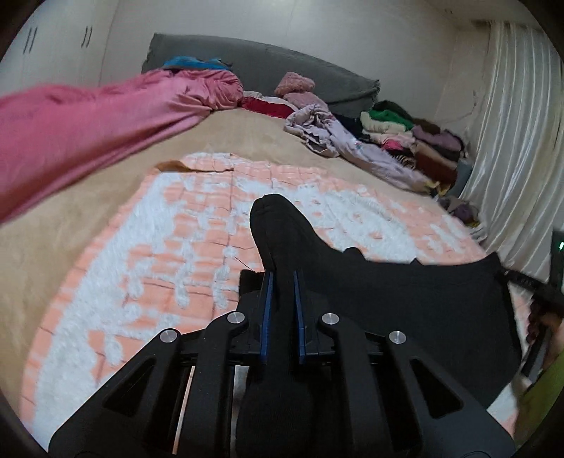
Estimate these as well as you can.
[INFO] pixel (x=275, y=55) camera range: 143.2 centimeters
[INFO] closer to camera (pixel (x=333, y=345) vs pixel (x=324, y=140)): Pixel (x=333, y=345)
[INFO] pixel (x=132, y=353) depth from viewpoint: 10.9 centimeters
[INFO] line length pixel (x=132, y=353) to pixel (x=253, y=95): 163.8 centimeters
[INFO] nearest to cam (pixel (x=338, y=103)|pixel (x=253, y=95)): Pixel (x=253, y=95)
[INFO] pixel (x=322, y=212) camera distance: 36.6 centimeters
